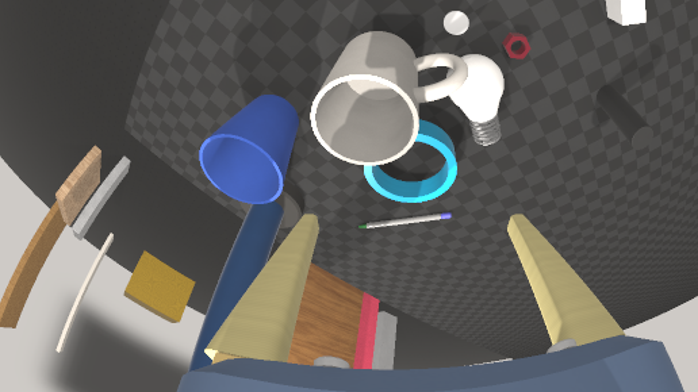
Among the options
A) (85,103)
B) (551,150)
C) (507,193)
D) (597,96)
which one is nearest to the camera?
(597,96)

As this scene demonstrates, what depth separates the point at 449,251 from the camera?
417 millimetres

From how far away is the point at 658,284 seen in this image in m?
0.432

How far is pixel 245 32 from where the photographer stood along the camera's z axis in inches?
8.81

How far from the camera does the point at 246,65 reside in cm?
24.9

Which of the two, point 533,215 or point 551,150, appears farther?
point 533,215

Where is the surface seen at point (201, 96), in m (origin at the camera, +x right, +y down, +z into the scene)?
(-0.165, -0.107, 0.282)

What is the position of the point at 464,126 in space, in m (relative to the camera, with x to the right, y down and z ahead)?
(0.109, -0.066, 0.258)

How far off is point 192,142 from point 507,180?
15.10 inches

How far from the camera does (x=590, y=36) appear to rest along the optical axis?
0.159 meters

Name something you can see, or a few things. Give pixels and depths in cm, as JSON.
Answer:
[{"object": "block", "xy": [625, 4], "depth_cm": 11.2}, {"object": "coin", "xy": [456, 22], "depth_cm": 18.7}, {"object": "mug", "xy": [374, 107], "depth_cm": 24.2}, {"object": "pen", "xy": [406, 221], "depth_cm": 36.8}, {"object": "nut", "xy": [520, 51], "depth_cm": 18.8}, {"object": "cup", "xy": [246, 162], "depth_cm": 28.3}]

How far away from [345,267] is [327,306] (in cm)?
101.1

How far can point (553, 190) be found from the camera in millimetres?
292

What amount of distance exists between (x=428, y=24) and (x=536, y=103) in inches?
4.89

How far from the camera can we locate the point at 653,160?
0.217m

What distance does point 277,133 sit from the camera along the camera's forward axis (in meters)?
0.235

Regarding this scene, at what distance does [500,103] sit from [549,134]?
68 millimetres

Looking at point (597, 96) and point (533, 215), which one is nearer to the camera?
point (597, 96)
